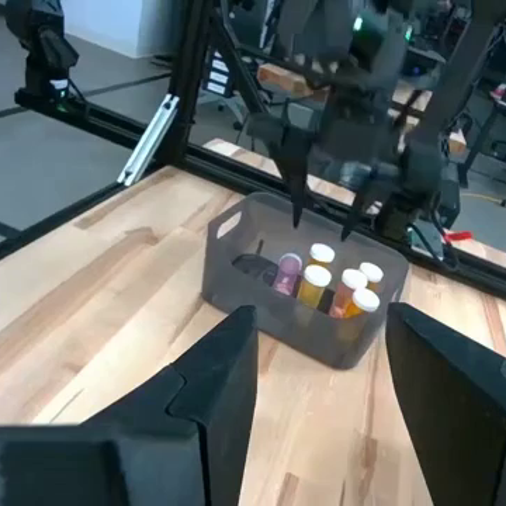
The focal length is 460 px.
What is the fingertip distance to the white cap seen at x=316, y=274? ~13.5 inches.
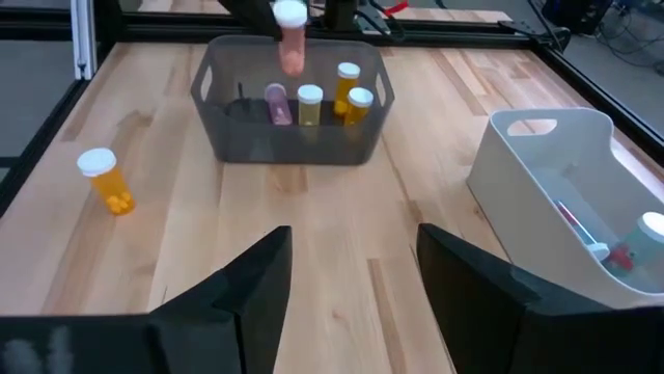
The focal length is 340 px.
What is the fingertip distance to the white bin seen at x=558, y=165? ~14.5 inches.
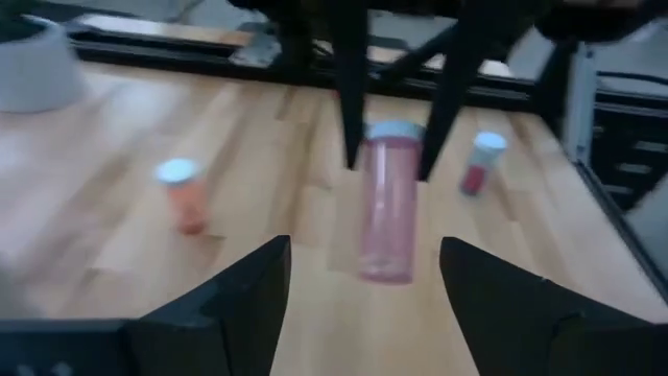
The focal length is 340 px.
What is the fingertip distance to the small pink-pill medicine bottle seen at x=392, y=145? ~1.7 inches.
